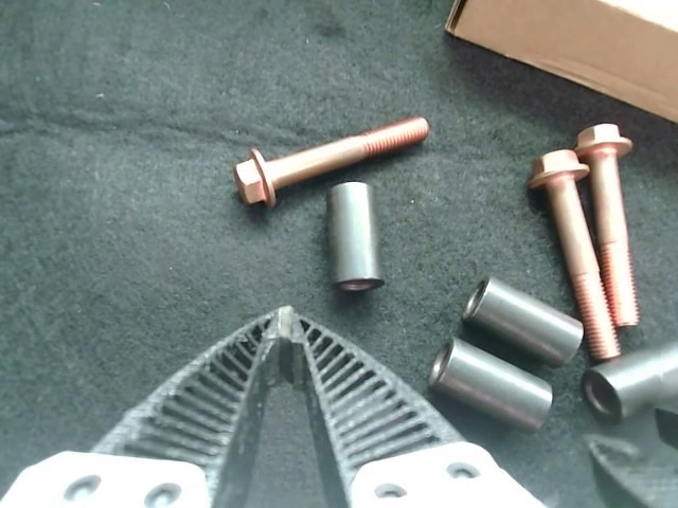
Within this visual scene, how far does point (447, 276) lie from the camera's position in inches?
6.51

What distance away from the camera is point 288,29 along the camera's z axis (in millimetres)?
175

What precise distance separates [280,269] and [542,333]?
0.088 meters

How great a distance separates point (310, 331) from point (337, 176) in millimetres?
66

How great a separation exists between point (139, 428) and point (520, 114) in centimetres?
16.6

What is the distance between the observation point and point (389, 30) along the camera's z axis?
0.604 ft

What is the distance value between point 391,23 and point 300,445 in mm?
154

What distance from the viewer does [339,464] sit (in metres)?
0.085

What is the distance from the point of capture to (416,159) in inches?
6.91

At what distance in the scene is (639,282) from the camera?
0.568ft

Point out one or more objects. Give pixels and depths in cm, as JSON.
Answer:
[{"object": "dark sleeve", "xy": [355, 235], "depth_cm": 15.5}, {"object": "copper bolt", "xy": [328, 159], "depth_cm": 16.2}]

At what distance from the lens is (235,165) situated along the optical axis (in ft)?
0.518

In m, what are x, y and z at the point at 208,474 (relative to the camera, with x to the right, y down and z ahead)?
(-0.020, 0.037, 0.079)

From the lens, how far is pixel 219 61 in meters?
0.170

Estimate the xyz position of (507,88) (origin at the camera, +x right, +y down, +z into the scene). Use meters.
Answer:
(0.069, -0.061, 0.186)
